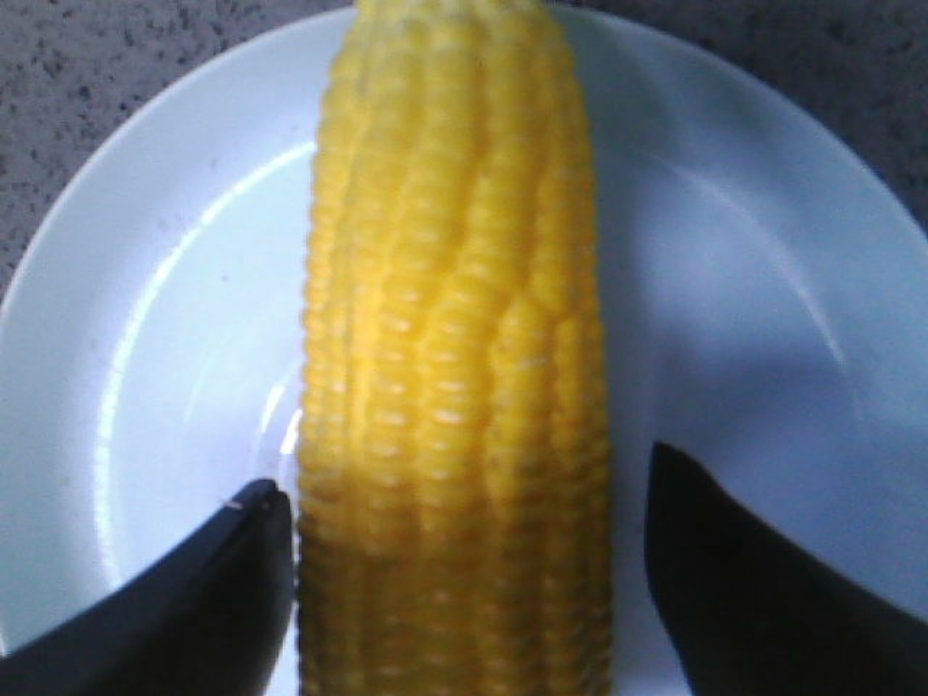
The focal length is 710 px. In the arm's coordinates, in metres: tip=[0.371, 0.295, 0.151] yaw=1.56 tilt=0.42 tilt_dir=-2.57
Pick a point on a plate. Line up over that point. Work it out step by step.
Plate: at (764, 268)
Spot straight below the gripper: (477, 527)
Gap right in the image ≈ 0.047 m
Gap up in the image ≈ 0.042 m
Image right, in the arm's axes = (cos(yaw), sin(yaw)) = (cos(1.56), sin(1.56)) = (0.011, 1.000)
Image up, in the arm's axes = (-sin(yaw), cos(yaw)) = (-1.000, 0.011)
Move = gap right × image right + gap up × image up = 0.047 × (0.011, 1.000) + 0.042 × (-1.000, 0.011) = (-0.041, 0.047) m
Target = tip + move = (0.371, 0.295) + (-0.041, 0.047) = (0.330, 0.342) m
Distance to move = √((-0.041)² + 0.047²) = 0.062 m
Lined up already (within 0.02 m)? 0.062 ≥ 0.02, so no
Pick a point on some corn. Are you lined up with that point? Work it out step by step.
Corn: at (456, 438)
Spot straight below the gripper: (477, 527)
Gap right in the image ≈ 0.003 m
Gap up in the image ≈ 0.018 m
Image right, in the arm's axes = (cos(yaw), sin(yaw)) = (cos(1.56), sin(1.56)) = (0.011, 1.000)
Image up, in the arm's axes = (-sin(yaw), cos(yaw)) = (-1.000, 0.011)
Move = gap right × image right + gap up × image up = 0.003 × (0.011, 1.000) + 0.018 × (-1.000, 0.011) = (-0.018, 0.003) m
Target = tip + move = (0.371, 0.295) + (-0.018, 0.003) = (0.353, 0.298) m
Distance to move = √((-0.018)² + 0.003²) = 0.018 m
Lined up (within 0.02 m)? 0.018 < 0.02, so yes
